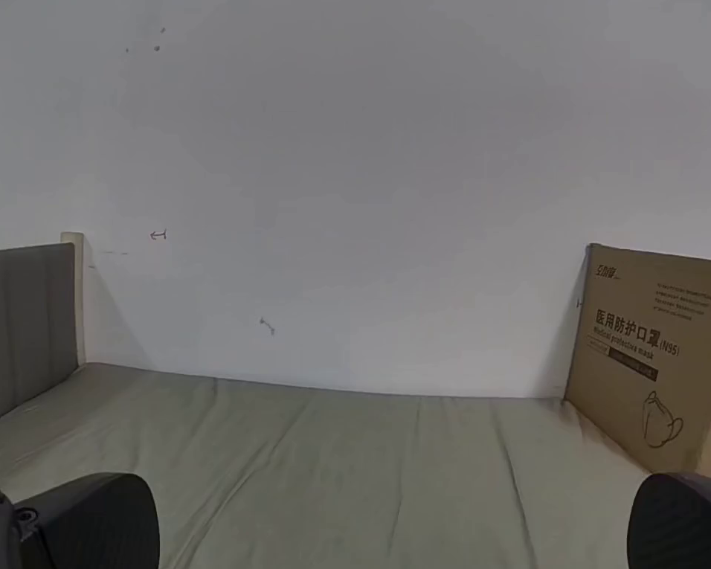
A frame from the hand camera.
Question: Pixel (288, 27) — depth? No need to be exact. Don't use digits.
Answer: one hundred five centimetres

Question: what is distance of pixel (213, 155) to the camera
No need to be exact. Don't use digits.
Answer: one hundred nine centimetres

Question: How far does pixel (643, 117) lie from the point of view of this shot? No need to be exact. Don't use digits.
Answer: one hundred ten centimetres

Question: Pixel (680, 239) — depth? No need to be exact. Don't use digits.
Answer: one hundred sixteen centimetres

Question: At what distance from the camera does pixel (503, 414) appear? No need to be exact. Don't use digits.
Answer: one hundred seven centimetres

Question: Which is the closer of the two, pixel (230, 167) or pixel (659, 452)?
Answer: pixel (659, 452)

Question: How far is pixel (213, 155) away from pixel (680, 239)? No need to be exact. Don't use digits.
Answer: one hundred fifty-two centimetres

